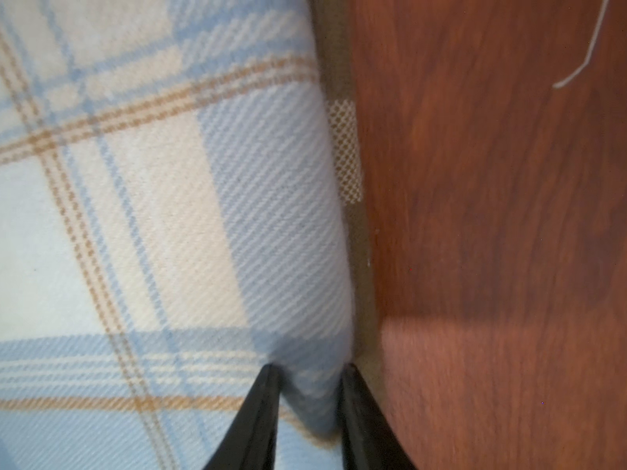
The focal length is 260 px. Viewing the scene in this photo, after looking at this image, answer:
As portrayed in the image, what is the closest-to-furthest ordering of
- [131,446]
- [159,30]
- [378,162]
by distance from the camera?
[159,30], [378,162], [131,446]

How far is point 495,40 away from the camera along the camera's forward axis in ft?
0.266

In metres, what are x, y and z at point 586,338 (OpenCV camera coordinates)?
(0.103, 0.037, 0.102)

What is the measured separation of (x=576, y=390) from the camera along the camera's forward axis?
108 mm

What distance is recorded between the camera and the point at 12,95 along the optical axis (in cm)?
8.1

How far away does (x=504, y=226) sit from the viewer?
0.095 meters

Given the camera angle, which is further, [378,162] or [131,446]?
[131,446]

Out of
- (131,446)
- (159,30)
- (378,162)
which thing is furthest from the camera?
(131,446)

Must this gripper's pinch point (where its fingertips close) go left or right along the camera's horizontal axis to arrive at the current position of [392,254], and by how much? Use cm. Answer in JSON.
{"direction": "right", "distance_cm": 3.2}

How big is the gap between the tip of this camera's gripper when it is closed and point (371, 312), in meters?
0.035

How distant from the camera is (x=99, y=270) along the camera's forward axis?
98 millimetres

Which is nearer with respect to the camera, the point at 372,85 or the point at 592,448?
the point at 372,85

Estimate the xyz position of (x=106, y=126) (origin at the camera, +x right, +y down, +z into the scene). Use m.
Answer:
(-0.064, -0.031, 0.080)

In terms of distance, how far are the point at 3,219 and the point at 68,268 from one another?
27mm

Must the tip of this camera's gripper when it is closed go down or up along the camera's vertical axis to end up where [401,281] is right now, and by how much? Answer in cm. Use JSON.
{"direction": "up", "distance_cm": 3.1}

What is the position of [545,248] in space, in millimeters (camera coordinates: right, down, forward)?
(83, 4, 95)

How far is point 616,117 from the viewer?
8.2cm

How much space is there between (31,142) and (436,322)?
158mm

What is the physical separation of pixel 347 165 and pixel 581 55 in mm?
75

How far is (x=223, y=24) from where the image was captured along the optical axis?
0.067 m

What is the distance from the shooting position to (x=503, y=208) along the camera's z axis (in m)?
0.094

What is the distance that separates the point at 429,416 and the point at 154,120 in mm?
156

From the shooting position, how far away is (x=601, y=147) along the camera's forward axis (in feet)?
0.277

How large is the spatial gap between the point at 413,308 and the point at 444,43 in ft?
0.293

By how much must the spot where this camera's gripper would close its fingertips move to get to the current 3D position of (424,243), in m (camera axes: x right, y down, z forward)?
(0.043, -0.046, 0.006)

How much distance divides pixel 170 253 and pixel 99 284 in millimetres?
34

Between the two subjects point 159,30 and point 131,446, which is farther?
point 131,446
